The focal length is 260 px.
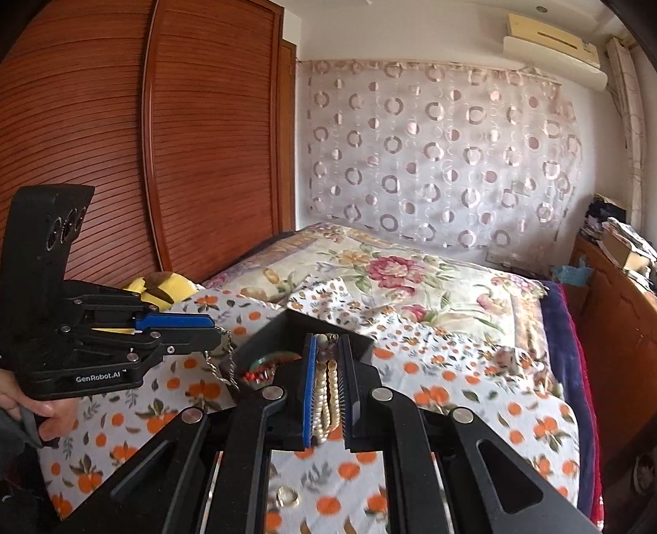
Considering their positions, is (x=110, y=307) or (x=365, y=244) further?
(x=365, y=244)

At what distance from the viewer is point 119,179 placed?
62.8cm

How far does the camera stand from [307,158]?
7.232 feet

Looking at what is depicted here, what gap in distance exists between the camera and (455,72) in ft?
4.43

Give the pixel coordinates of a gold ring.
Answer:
(288,497)

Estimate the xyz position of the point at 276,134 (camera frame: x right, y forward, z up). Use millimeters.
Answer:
(-271, 1224, 694)

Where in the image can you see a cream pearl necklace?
(327,391)

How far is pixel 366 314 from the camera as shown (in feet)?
2.69

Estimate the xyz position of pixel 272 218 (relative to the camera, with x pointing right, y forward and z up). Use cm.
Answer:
(-30.7, 139.8, 26.9)

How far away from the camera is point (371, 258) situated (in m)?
1.25

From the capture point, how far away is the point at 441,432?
0.06 metres

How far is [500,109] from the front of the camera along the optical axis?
131.1 cm

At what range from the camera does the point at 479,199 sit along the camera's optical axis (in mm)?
1673

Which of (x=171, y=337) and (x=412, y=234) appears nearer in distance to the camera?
(x=171, y=337)

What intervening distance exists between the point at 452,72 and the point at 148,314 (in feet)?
7.15

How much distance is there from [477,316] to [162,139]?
1.30m

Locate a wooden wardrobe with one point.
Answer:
[117, 141]

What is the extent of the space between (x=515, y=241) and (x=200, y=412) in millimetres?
2142

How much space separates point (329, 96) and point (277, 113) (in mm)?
993

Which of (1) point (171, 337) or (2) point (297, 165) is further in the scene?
(2) point (297, 165)
